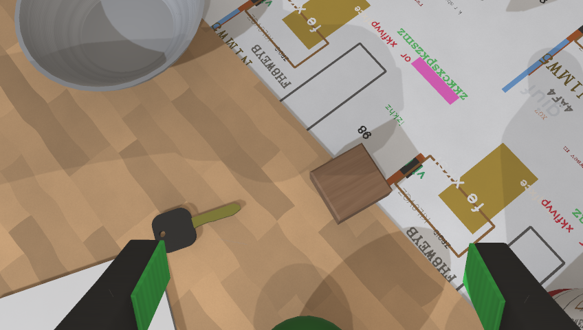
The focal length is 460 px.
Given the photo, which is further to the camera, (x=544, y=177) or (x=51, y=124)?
(x=51, y=124)

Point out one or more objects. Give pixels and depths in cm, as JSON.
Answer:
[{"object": "key", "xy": [185, 225], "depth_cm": 28.0}, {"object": "block", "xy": [350, 183], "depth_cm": 26.8}, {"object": "bowl", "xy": [105, 39], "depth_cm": 31.6}]

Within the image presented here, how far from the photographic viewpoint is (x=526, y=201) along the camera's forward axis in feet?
0.92

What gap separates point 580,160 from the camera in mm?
287

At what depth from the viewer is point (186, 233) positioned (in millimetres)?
279

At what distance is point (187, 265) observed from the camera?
27.7 centimetres

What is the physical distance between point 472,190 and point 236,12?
0.659ft

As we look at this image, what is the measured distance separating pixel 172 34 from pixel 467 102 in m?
0.20

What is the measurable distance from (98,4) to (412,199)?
0.837 ft

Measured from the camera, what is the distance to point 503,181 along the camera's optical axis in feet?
0.94

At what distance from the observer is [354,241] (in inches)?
10.91

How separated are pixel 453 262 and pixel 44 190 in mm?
260

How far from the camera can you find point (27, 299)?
0.889 feet

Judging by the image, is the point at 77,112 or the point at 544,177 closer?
the point at 544,177

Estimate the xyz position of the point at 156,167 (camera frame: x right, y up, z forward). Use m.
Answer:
(-0.087, -0.002, 0.294)

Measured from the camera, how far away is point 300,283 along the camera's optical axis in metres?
0.27

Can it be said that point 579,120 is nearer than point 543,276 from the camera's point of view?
No

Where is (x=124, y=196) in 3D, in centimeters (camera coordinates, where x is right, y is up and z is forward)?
(-10.6, -2.0, 29.0)
